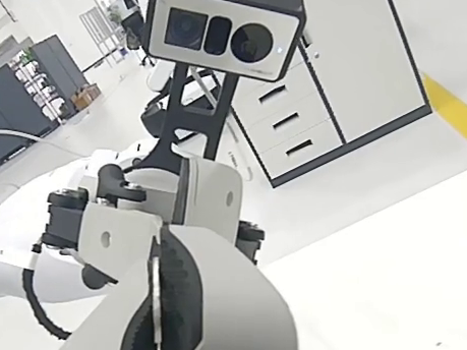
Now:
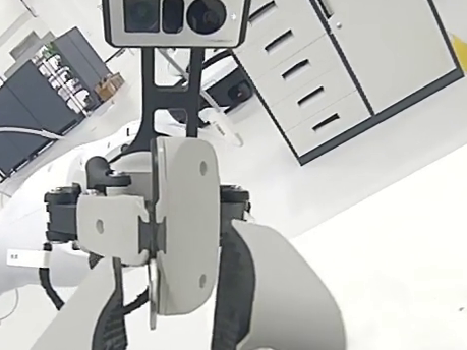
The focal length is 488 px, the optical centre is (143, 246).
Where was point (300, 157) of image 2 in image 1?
[273, 179]
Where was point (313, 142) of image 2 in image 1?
[286, 166]
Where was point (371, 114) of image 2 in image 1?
[343, 142]
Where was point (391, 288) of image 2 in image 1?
[369, 318]
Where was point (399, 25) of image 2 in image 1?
[372, 60]
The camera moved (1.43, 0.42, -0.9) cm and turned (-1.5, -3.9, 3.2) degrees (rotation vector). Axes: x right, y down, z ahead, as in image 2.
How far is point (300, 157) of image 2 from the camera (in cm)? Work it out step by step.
Match in image 1: (273, 179)
Lens distortion: small
Without the rotation = (273, 179) rotated by (1.5, 3.9, -3.2) degrees = (305, 156)
Shift in x = 305 − 300 = 5 px, too small to triangulate
Depth by eye ≈ 239.8 cm
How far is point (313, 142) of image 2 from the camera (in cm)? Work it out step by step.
Match in image 1: (286, 166)
Lens distortion: small
Without the rotation = (286, 166) rotated by (1.5, 3.9, -3.2) degrees = (318, 142)
Shift in x = 318 − 313 = 5 px, too small to triangulate
Depth by eye ≈ 232.3 cm
